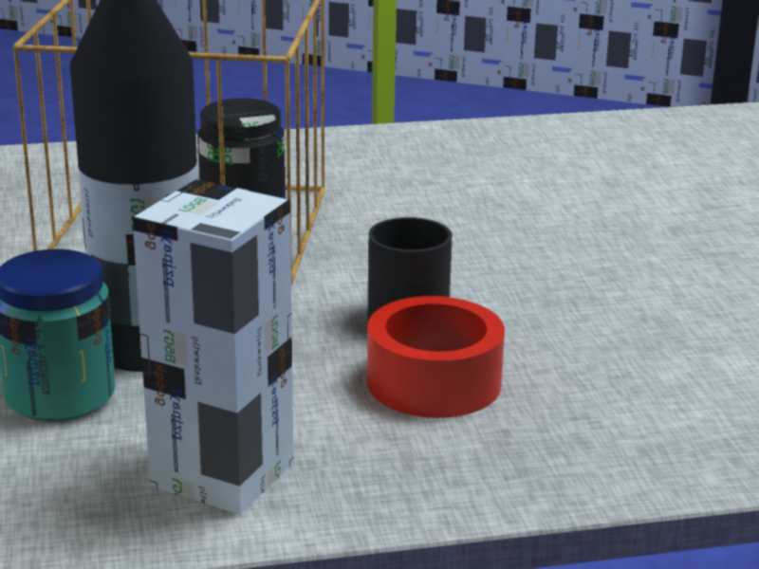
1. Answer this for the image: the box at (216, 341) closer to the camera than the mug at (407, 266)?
yes
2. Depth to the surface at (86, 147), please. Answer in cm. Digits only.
106.7
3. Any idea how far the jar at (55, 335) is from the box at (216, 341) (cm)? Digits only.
17.0
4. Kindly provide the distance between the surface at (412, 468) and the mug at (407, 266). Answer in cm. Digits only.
19.7
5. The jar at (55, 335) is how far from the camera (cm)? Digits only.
103.1
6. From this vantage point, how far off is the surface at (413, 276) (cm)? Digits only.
116.2
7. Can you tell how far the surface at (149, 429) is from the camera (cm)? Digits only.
97.4
